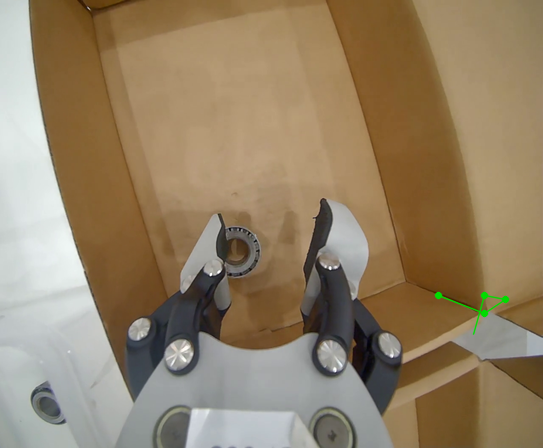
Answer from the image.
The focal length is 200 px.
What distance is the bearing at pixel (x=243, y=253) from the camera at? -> 15.8 cm
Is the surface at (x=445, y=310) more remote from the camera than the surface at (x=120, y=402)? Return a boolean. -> false
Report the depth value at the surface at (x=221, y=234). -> 11.0 cm
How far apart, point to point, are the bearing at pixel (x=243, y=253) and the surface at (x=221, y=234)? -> 5.2 cm
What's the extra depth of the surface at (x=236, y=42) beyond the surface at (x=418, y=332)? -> 3.7 cm
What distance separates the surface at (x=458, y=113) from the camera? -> 10.2 cm
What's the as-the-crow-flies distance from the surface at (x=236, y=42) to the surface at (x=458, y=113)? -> 16.2 cm
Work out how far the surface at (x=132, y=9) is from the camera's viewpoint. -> 14.6 cm
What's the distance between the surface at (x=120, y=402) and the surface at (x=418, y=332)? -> 23.9 cm
